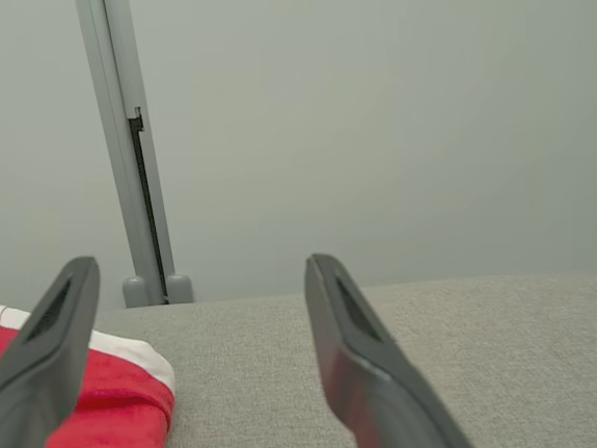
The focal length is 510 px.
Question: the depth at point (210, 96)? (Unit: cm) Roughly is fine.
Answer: approximately 68 cm

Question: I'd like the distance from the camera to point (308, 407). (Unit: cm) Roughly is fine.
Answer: approximately 33 cm

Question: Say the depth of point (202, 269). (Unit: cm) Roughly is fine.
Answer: approximately 78 cm

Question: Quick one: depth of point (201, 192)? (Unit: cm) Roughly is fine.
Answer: approximately 73 cm

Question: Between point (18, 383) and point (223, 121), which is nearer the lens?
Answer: point (18, 383)

